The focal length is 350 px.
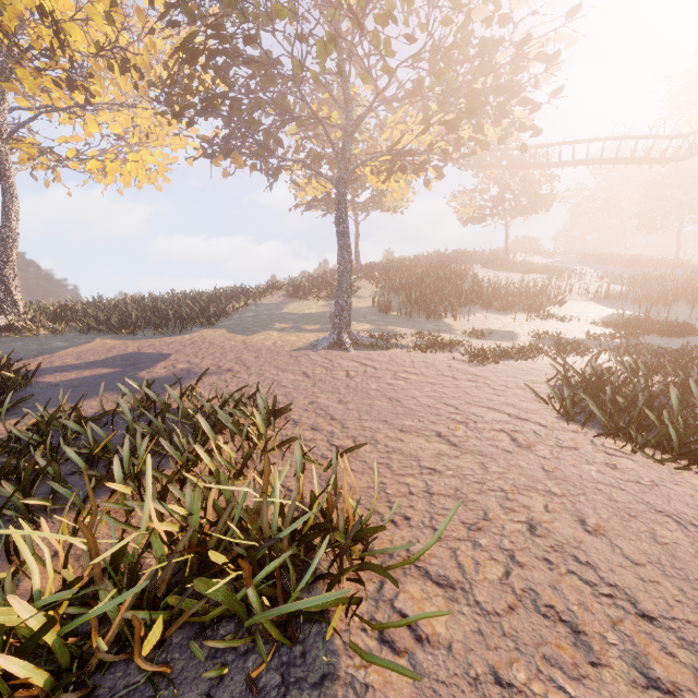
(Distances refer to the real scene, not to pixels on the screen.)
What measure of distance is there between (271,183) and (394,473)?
1794 cm

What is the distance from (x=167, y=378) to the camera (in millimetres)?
9734

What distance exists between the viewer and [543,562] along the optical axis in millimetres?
3600

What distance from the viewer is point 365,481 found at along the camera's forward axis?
4.91 m

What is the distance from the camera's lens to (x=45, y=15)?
35.7 ft

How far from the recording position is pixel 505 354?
11.6 metres

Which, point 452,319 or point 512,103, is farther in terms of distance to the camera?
point 452,319

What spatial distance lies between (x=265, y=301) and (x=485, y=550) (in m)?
21.8

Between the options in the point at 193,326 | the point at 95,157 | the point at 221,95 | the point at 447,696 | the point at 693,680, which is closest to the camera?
the point at 447,696

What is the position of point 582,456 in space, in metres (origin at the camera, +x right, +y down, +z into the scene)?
(3.81, 1.75, 5.68)

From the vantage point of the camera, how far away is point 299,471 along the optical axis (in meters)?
4.38

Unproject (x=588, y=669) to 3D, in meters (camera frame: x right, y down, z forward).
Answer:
(1.87, 2.50, 2.72)

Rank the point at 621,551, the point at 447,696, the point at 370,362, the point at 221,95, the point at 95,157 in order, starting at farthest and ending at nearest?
the point at 95,157
the point at 221,95
the point at 370,362
the point at 621,551
the point at 447,696

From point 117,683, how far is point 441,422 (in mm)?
5730

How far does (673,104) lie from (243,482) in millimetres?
73157

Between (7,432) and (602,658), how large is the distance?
8.78 meters

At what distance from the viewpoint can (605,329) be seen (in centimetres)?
1591

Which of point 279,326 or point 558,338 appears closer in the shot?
point 558,338

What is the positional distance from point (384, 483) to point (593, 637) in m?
2.55

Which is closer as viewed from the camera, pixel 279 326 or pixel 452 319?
pixel 279 326

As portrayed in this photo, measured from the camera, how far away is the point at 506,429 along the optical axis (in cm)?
667

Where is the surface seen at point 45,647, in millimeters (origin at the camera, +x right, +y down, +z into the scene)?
(-2074, 2037, 2383)

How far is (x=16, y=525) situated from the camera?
159 inches
